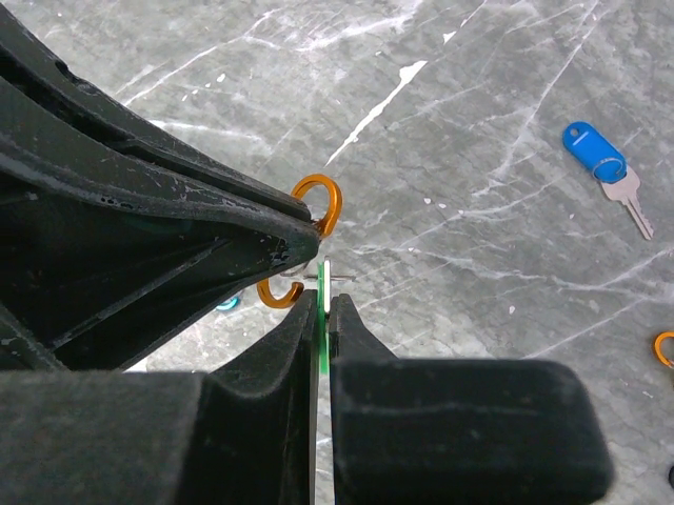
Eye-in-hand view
**In a depth map coloured red for near and blue for far, would the blue-tagged key at [595, 153] be redder than the orange carabiner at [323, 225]?**
no

**If the gripper is at the image centre, which way, right or left, must it move in the image to reach the blue-tagged key at [595, 153]?**
right

**In a Ken Burns effect going from the blue-tagged key at [595, 153] to the orange carabiner, does the view drift left or right?**
left

